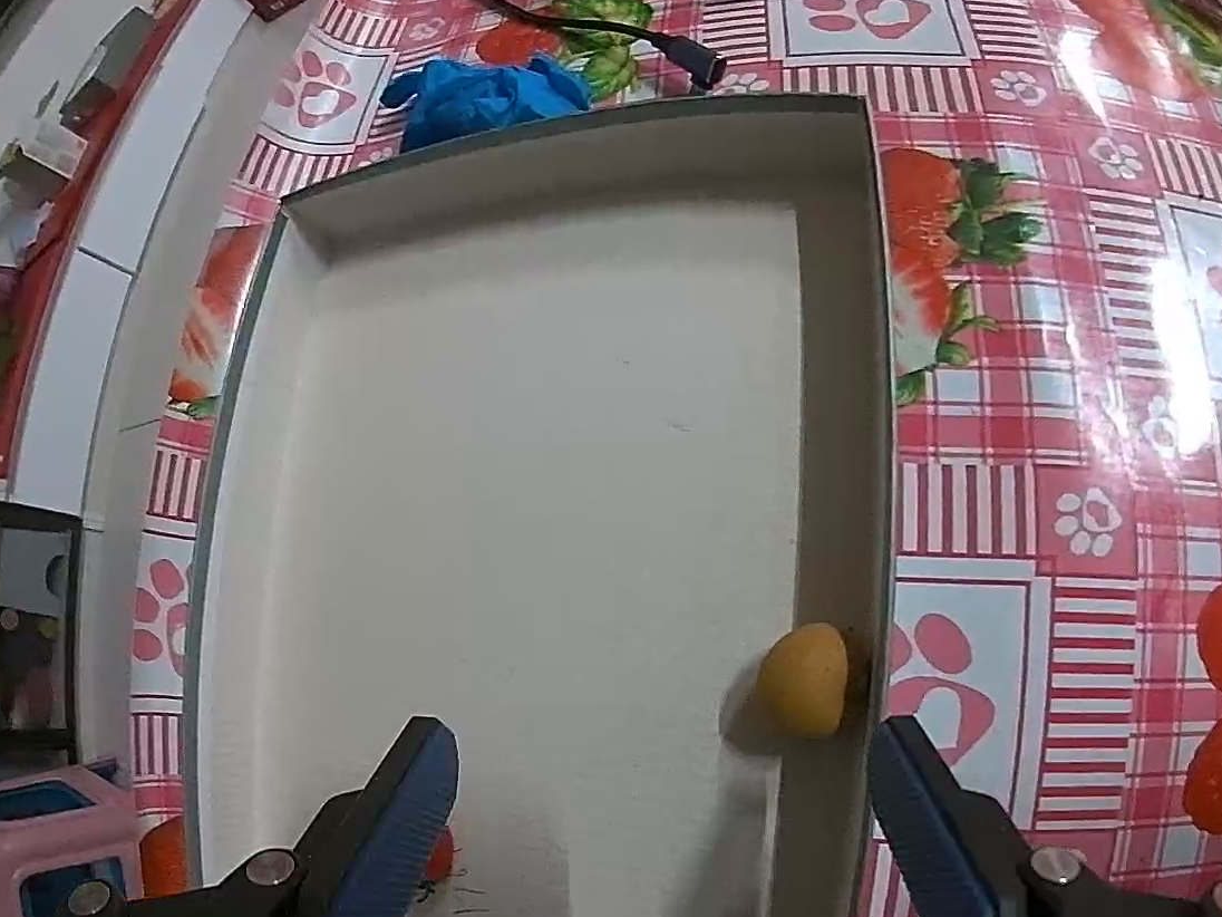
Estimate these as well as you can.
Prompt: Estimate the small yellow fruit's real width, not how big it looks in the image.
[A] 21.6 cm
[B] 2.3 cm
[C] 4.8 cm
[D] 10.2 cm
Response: B

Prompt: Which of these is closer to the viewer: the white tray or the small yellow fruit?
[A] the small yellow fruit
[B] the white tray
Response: A

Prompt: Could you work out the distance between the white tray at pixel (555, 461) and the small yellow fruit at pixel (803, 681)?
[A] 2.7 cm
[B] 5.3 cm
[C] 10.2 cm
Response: C

